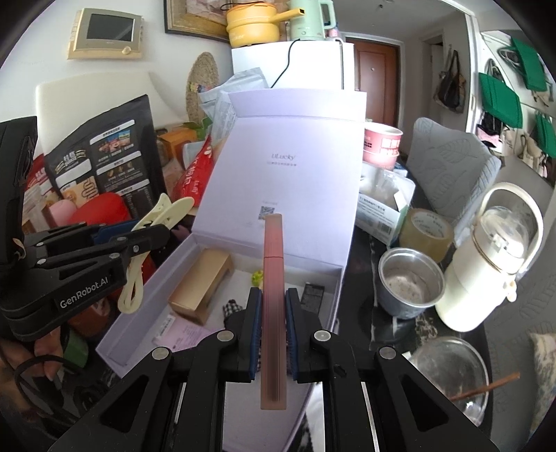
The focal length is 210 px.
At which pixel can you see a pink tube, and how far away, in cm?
[273,277], 12.8 cm

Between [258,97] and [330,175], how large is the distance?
7.12 inches

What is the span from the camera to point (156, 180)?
0.302m

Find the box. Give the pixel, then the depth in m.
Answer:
(146, 306), 0.233 m

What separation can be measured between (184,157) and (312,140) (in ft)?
1.029

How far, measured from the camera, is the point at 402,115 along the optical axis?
253.3 centimetres

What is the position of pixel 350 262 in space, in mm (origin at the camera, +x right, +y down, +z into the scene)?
(121, 40, 321)

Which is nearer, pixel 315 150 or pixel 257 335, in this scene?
pixel 257 335

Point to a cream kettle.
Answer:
(493, 256)

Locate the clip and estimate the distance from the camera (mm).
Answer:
(175,214), 169 mm

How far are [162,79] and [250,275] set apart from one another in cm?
63.7

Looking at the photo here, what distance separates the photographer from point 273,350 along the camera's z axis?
0.098 m

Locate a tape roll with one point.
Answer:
[425, 229]

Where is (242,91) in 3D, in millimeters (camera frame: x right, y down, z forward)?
(-51, -240, 291)

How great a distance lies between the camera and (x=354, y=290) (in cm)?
28.0

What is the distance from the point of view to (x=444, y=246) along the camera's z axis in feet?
0.894

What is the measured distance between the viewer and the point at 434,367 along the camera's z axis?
4.11 inches

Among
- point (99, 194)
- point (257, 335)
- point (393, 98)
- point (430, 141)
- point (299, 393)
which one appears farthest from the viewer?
point (393, 98)

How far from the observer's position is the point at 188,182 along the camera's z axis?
33.5 cm

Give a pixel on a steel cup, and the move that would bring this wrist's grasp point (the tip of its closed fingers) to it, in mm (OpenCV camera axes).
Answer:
(409, 282), offset (200, 30, 137)

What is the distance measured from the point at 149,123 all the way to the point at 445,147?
734 mm

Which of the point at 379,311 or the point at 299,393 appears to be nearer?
the point at 299,393

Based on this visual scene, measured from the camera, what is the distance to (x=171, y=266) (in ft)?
0.888
